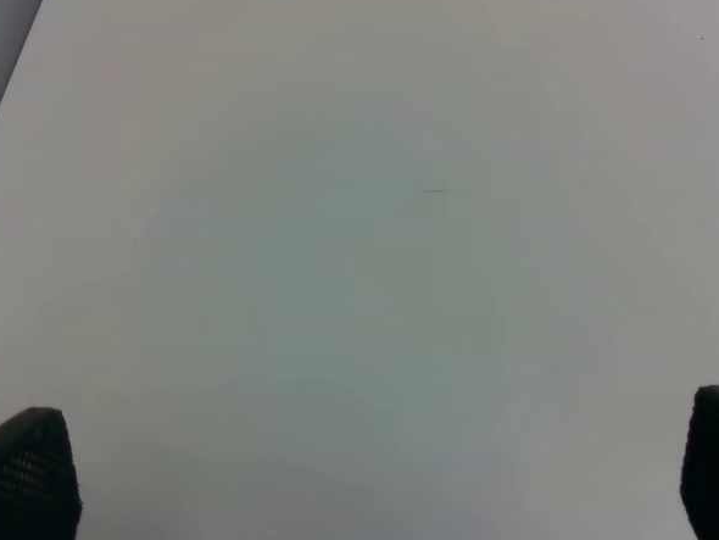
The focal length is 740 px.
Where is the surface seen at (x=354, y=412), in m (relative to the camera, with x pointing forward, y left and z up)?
(0.376, 0.003, -0.072)

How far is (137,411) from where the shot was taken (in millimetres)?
378

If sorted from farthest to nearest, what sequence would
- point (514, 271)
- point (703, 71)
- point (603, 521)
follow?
point (703, 71), point (514, 271), point (603, 521)

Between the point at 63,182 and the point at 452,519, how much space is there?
0.986 feet

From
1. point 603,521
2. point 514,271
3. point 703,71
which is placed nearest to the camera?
point 603,521

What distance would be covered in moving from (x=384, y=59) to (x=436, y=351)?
0.218 meters

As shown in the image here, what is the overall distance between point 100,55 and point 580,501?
0.410 metres

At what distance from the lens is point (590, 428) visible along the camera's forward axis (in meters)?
0.369

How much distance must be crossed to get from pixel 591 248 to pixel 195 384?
0.761 ft

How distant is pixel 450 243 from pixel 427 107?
105 mm

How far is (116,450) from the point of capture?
0.368 meters

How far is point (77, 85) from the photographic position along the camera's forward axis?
0.497m

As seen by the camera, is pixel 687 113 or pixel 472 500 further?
pixel 687 113

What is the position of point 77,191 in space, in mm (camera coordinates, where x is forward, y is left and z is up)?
(452, 170, 47)

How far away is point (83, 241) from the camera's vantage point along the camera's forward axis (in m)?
0.433

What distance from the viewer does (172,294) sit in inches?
16.29

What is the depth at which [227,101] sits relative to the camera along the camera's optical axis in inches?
19.17

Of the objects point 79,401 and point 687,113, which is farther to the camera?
point 687,113

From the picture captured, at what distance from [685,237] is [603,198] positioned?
0.050 meters

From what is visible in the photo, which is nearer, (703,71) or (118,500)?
(118,500)

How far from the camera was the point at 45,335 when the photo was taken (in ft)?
1.319

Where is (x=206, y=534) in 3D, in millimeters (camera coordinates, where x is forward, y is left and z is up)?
(346, 71, -123)

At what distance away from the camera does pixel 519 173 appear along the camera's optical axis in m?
0.455
